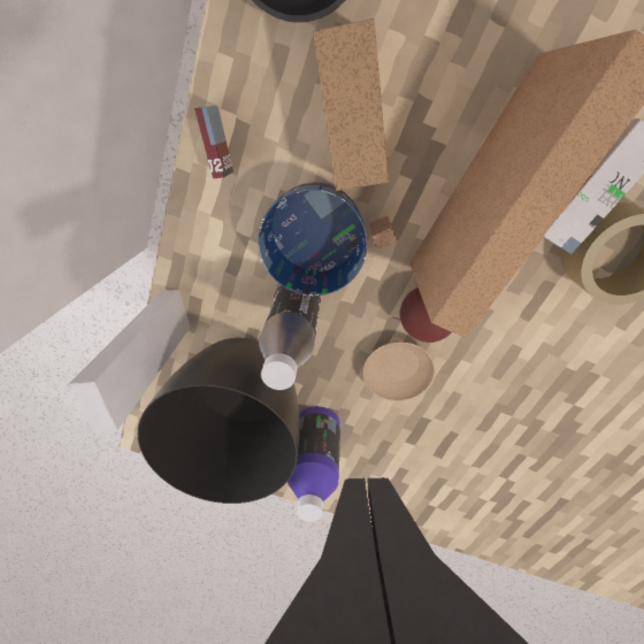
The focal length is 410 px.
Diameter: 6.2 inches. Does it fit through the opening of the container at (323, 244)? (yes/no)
No.

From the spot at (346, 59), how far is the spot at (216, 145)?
5.9 inches.

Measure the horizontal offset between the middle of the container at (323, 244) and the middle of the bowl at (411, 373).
8.2 inches.

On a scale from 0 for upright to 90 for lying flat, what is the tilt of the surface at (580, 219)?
90 degrees.

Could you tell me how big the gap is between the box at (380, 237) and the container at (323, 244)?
0.2 inches.

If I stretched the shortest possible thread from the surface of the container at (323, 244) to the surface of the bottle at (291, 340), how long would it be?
0.2 inches.

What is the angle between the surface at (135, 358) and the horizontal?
90 degrees.

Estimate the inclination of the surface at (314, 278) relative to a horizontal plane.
85 degrees.

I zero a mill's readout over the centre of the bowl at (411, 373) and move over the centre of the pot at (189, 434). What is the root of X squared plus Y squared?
8.4 inches.

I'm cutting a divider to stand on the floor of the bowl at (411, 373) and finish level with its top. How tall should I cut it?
0.7 inches.

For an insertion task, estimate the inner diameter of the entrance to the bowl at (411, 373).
3.5 inches.

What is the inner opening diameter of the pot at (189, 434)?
7.0 inches.

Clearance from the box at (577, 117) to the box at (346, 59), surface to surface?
3.1 inches.

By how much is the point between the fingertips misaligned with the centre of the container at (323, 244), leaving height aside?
2.1 inches.

